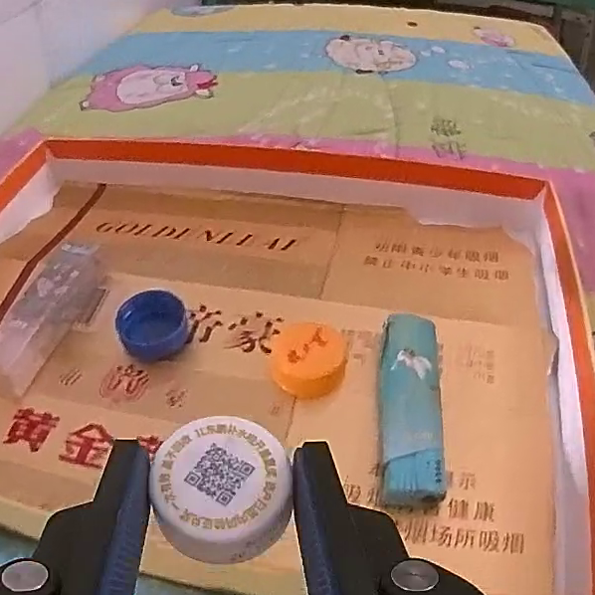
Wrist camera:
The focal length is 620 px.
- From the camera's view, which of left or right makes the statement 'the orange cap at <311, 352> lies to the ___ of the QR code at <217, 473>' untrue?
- left
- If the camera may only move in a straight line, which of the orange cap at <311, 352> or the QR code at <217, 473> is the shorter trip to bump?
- the QR code
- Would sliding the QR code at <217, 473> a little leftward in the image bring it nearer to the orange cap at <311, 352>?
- no
